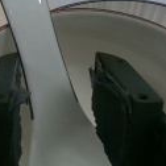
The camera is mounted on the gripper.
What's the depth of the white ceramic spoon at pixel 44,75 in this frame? about 0.087 m
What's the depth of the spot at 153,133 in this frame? about 0.075 m
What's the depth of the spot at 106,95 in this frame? about 0.085 m
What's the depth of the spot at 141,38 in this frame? about 0.112 m
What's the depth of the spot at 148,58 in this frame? about 0.109 m
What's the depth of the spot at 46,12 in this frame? about 0.083 m
